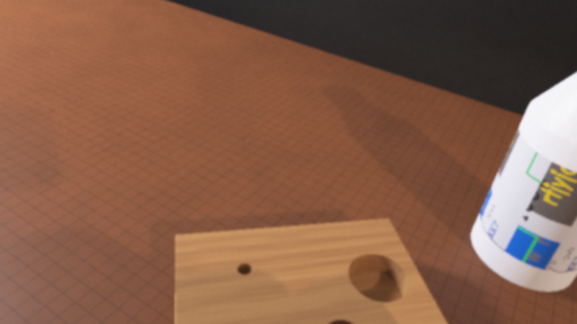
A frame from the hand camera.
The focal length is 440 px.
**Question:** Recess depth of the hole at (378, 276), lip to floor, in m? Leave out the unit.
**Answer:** 0.011

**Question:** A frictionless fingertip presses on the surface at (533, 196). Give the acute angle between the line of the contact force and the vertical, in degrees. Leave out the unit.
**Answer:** 90

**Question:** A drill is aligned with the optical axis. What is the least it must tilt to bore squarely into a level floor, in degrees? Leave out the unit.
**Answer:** 55

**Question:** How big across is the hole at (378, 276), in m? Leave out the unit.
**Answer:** 0.026

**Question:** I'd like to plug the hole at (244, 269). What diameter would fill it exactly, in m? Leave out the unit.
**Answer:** 0.006

